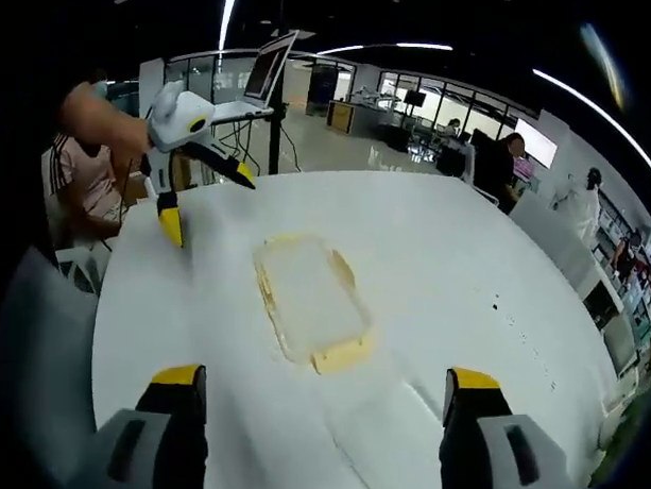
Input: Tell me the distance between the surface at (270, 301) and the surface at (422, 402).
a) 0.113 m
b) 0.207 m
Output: b)
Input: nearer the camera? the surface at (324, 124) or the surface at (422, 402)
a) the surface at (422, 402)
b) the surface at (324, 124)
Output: a)
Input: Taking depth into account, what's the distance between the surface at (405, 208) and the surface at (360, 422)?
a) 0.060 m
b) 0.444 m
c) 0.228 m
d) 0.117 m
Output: b)
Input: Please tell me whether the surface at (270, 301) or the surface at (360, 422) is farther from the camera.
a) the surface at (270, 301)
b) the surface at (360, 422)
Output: a)
